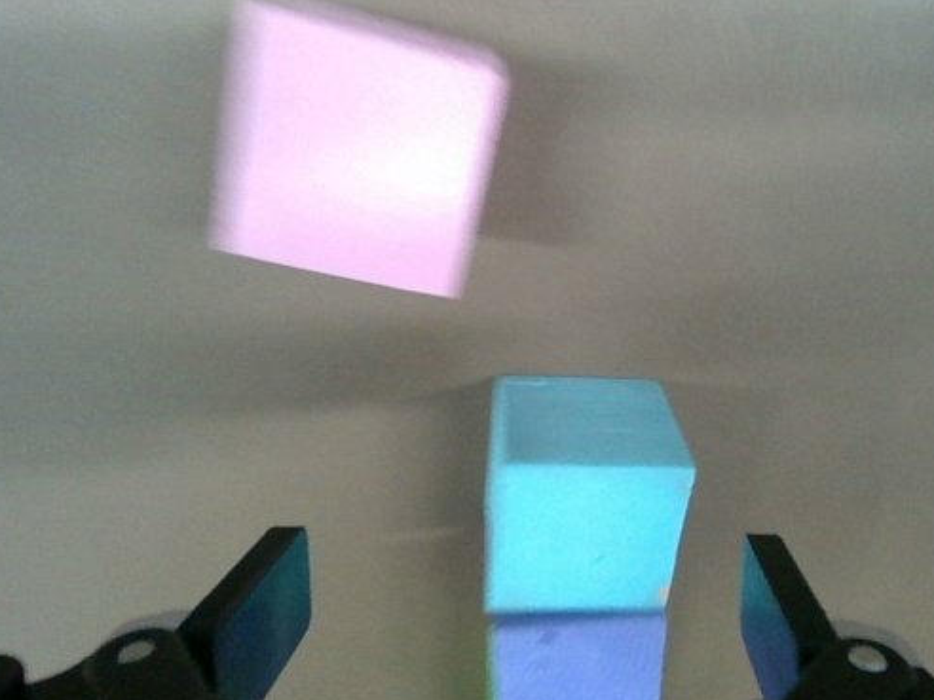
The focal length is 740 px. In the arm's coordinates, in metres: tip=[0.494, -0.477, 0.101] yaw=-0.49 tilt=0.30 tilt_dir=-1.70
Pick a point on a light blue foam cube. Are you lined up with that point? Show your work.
Light blue foam cube: pixel (587, 494)
Where the gripper would land: (511, 356)
Offset right in the image ≈ 0.020 m
Offset up in the image ≈ -0.019 m
Image right, in the arm's axes = (cos(yaw), sin(yaw)) = (cos(-0.49), sin(-0.49)) = (0.882, -0.471)
Image up, in the arm's axes = (-sin(yaw), cos(yaw)) = (0.471, 0.882)
Move = offset right * image right + offset up * image up = 0.020 * (0.882, -0.471) + (-0.019) * (0.471, 0.882) = (0.009, -0.026) m
Goal = tip + move = (0.494, -0.477) + (0.009, -0.026) = (0.503, -0.503) m
Length of the move = sqrt(0.009^2 + (-0.026)^2) = 0.028 m
Lined up (within 0.02 m)? 0.028 >= 0.02, so no
